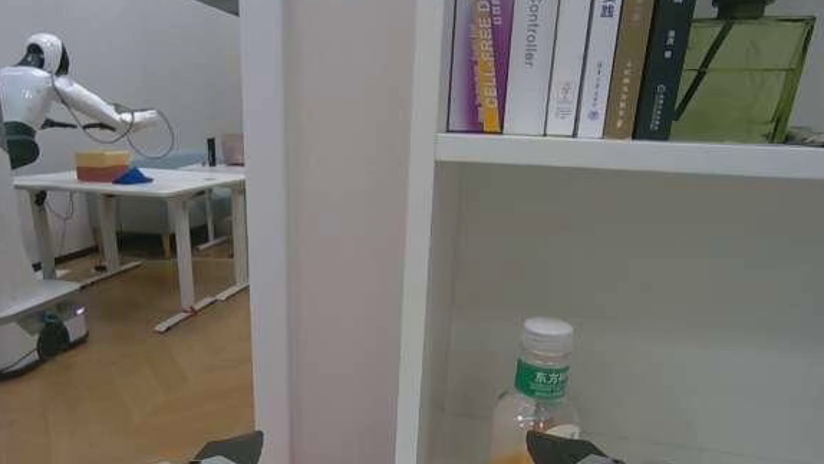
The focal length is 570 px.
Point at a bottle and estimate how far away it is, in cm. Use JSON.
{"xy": [534, 404], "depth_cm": 45.1}
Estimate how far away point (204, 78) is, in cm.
463.2
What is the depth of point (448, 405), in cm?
71.5
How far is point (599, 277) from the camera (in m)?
0.62
